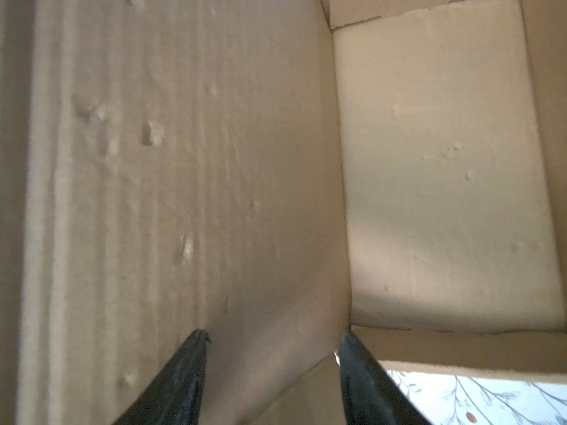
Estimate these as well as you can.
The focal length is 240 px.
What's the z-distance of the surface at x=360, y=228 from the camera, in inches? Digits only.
8.9

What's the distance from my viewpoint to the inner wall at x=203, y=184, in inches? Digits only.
4.0

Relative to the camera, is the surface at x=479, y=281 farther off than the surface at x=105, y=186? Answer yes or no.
Yes

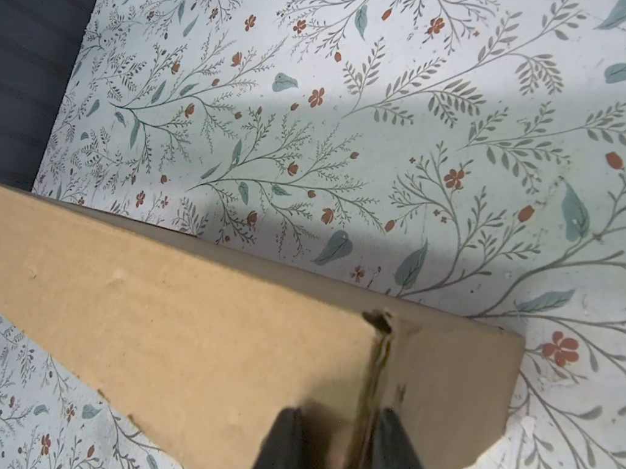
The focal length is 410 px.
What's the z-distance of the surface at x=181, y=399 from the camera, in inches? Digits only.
5.0

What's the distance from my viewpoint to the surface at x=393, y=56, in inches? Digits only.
11.9

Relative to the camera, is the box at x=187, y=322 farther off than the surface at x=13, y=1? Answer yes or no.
No

